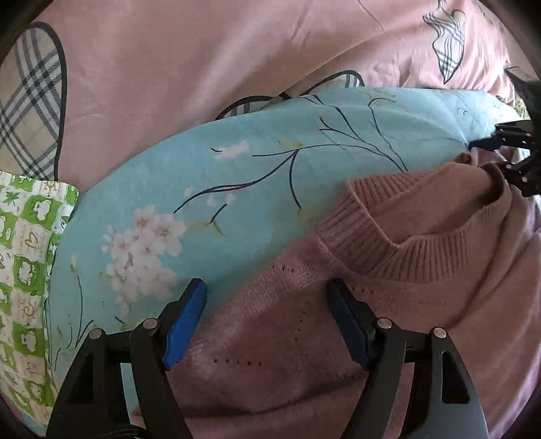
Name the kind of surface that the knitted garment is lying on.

A patchwork-style fabric cover

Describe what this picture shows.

A dusty pink knitted garment lies crumpled on a patchwork-style cover with teal floral, pink and green-and-white fabric, with dark gripper fingers with blue edges in front of it and part of another gripper at the right edge.

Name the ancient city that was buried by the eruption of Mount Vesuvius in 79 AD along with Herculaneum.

Pompeii was buried by that eruption along with Herculaneum.

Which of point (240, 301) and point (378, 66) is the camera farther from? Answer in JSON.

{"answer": "point (378, 66)"}

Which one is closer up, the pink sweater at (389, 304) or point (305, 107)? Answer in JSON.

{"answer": "pink sweater at (389, 304)"}

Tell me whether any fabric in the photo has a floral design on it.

Yes, there is fabric with a floral design.

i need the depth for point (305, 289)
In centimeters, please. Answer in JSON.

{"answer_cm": 10.3}

